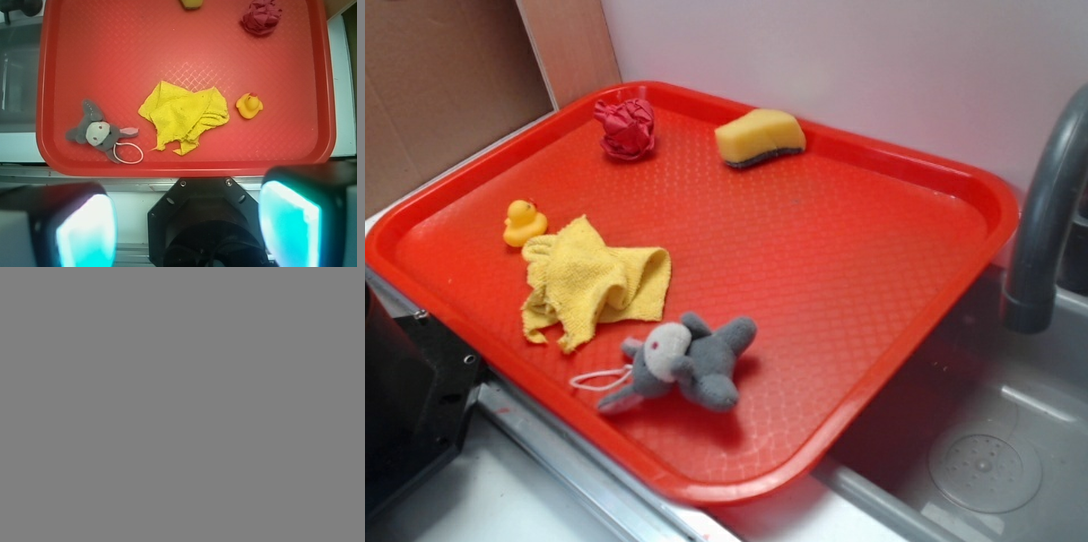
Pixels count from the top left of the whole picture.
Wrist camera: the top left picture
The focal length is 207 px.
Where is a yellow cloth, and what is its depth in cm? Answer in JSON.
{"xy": [183, 115], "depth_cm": 26.4}
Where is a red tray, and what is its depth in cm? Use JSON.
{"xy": [54, 47], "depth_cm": 28.4}
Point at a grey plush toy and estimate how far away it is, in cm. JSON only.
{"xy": [95, 132], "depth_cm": 23.9}
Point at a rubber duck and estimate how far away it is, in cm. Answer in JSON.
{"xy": [249, 104], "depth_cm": 26.5}
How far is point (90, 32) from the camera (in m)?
0.290
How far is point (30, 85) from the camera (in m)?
0.286
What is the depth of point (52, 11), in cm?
28.2
